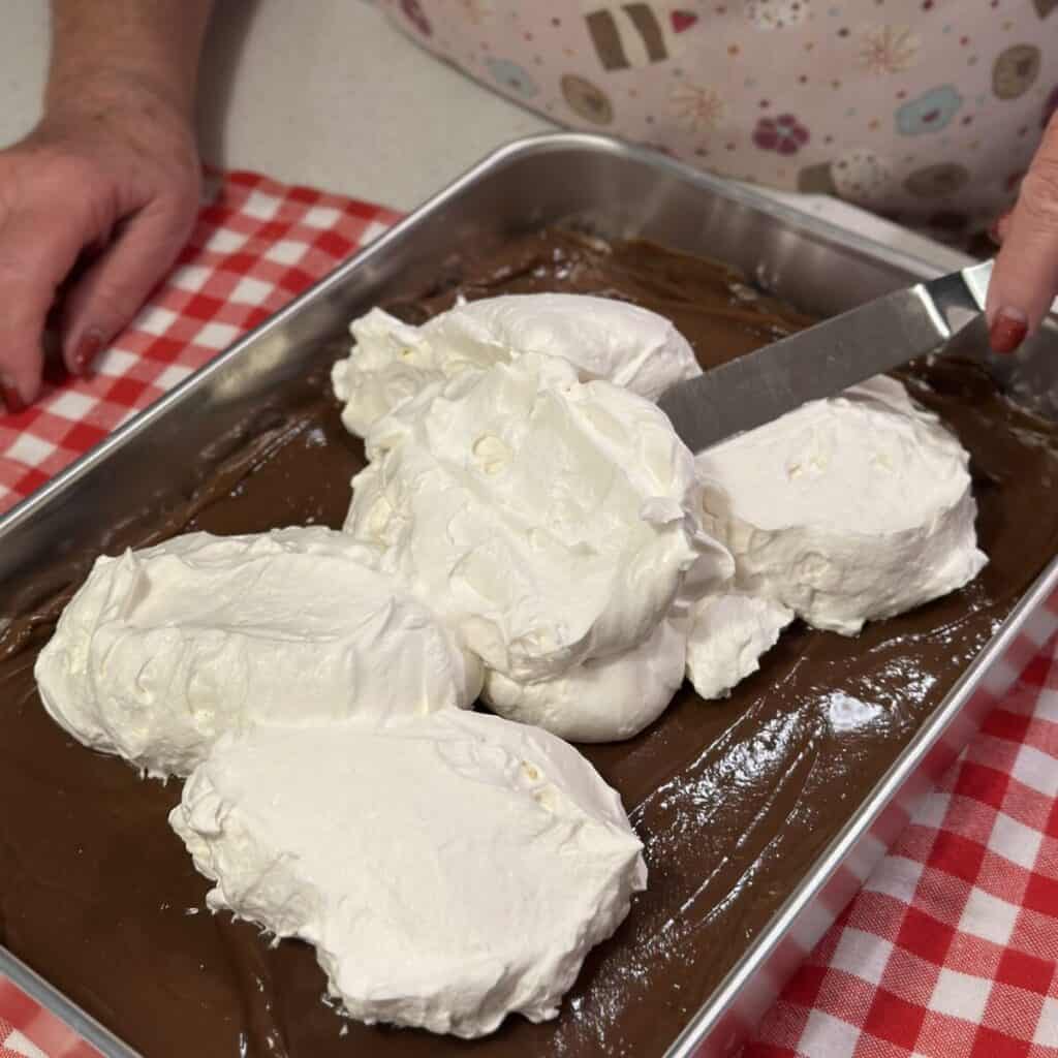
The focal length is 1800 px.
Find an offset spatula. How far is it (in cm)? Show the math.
Pixel: (830, 356)
Edges: (674, 424), (985, 290)
Size in the image = sqrt((985 - 674)^2 + (424 - 290)^2) = 339 px
Actual size: about 10.9 cm
Distance from the camera = focal length * actual size / size in the image = 1800 * 10.9 / 339 = 57.9 cm
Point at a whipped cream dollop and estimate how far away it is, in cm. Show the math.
Pixel: (419, 863)
Edges: (174, 811), (626, 905)
Size in the image = sqrt((626 - 174)^2 + (905 - 811)^2) = 462 px
Actual size: about 12.2 cm
Distance from the camera = focal length * actual size / size in the image = 1800 * 12.2 / 462 = 47.5 cm
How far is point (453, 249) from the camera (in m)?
0.68
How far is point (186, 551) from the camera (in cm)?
54.3
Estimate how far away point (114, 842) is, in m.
0.52
